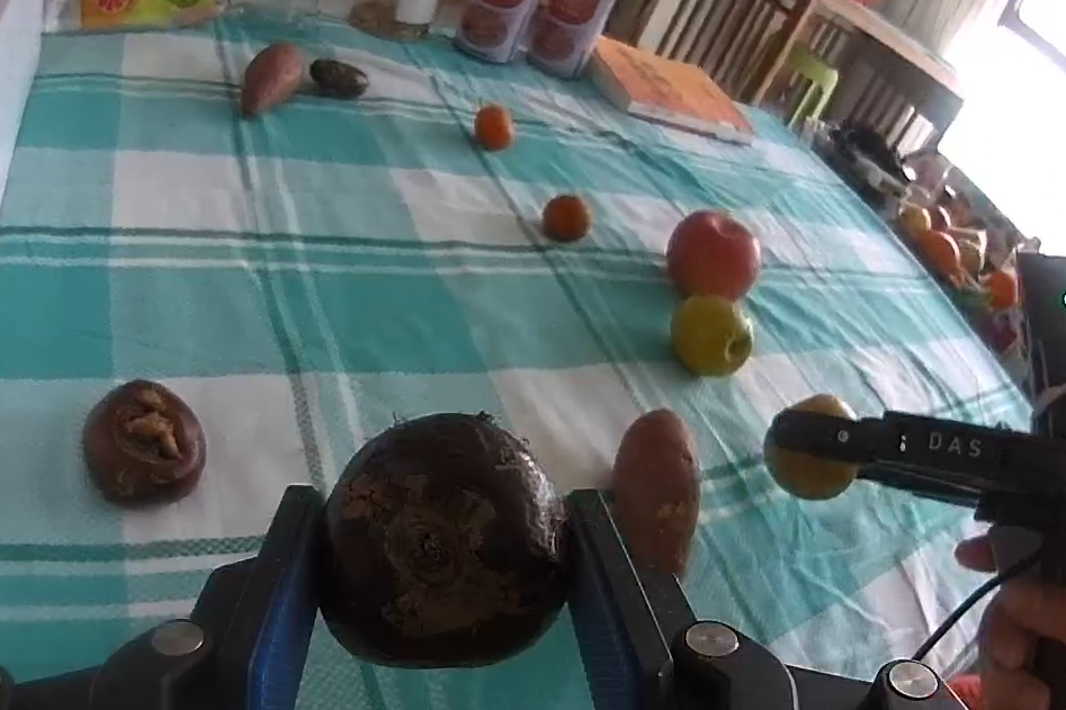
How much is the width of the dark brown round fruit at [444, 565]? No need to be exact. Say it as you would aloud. four centimetres
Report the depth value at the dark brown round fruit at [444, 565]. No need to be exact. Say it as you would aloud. ten centimetres
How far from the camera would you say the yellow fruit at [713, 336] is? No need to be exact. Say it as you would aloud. thirty-eight centimetres
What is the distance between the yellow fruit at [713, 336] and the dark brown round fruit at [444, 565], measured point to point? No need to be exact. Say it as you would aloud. thirty-two centimetres
